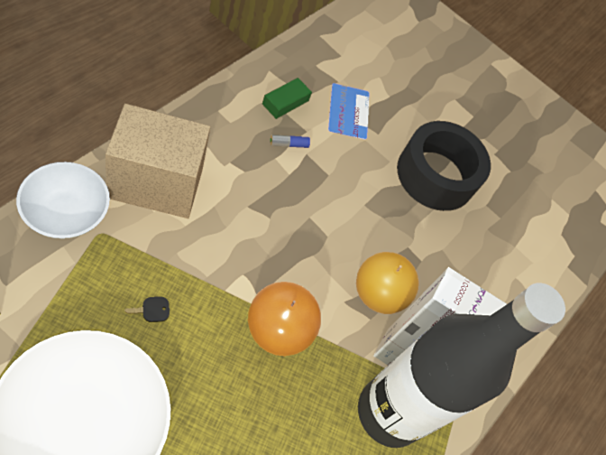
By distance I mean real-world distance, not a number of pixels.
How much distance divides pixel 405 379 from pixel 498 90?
570 millimetres

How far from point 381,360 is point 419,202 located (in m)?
0.227

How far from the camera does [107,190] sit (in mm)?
726

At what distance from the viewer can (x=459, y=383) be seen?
527 millimetres

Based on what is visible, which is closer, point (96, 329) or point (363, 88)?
point (96, 329)

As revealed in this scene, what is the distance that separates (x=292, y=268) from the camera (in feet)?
2.518

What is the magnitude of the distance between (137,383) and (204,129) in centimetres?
27.8

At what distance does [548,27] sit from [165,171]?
7.450ft

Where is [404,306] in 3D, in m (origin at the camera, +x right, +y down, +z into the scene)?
(0.112, 0.087, 0.732)

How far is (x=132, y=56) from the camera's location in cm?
200.8

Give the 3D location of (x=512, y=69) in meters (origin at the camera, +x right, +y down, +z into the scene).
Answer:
(0.323, -0.243, 1.028)

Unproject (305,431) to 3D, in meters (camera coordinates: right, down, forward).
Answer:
(0.002, 0.209, 0.678)

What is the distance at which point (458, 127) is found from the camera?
2.865 feet

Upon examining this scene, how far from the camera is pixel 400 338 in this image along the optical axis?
678 mm

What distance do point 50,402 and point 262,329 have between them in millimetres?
215

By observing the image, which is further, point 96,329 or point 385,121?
point 385,121

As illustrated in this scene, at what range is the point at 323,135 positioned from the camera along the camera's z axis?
0.875m

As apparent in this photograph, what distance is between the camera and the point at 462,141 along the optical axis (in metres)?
0.872

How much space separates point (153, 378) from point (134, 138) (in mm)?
251

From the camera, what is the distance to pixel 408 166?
841 mm
